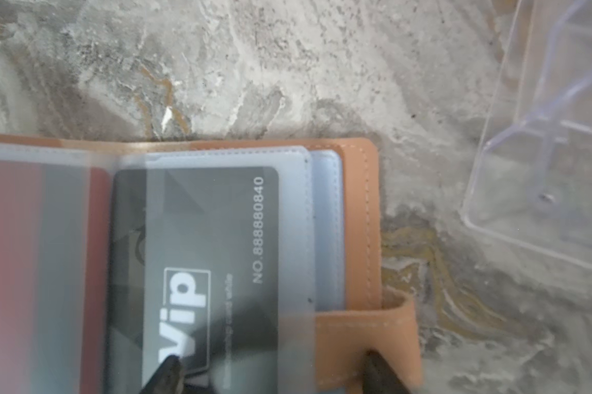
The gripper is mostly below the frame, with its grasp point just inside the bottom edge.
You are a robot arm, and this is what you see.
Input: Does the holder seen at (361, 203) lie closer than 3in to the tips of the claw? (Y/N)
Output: Y
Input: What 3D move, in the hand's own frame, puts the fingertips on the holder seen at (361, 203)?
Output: right 1.0in, up 1.4in, forward 1.0in
